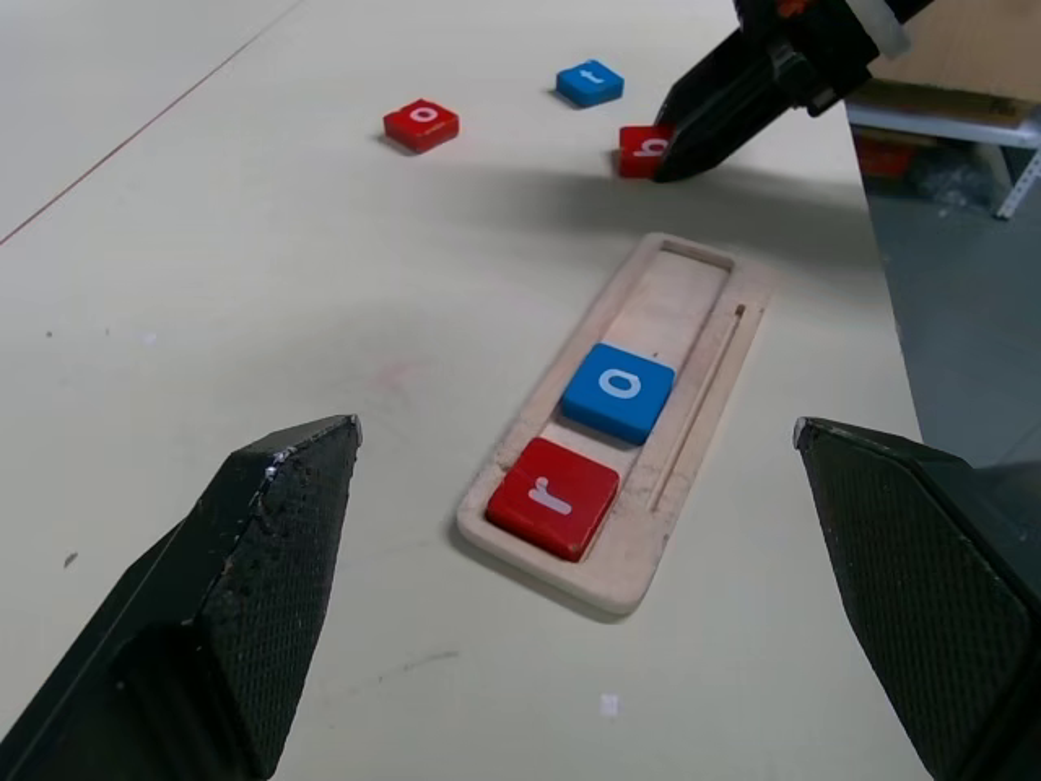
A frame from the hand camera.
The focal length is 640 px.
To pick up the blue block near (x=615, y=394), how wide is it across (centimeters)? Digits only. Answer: 3.4
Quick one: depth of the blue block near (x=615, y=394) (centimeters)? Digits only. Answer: 23.0
